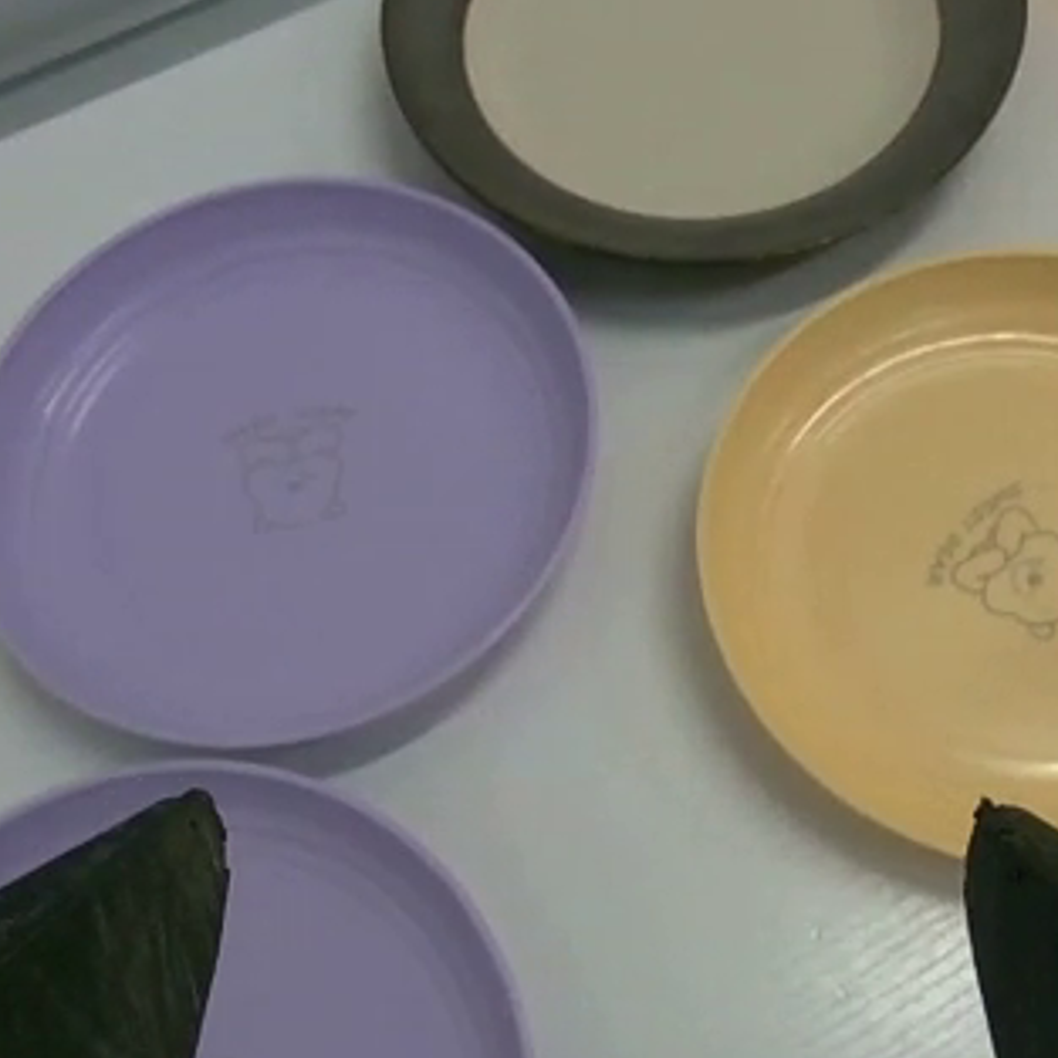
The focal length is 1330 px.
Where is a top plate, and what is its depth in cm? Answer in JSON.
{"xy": [684, 59], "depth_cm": 47.6}
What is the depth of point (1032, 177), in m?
0.46
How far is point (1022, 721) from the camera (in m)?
0.38
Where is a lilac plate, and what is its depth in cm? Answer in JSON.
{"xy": [278, 458], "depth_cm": 42.2}
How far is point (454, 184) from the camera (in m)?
0.47
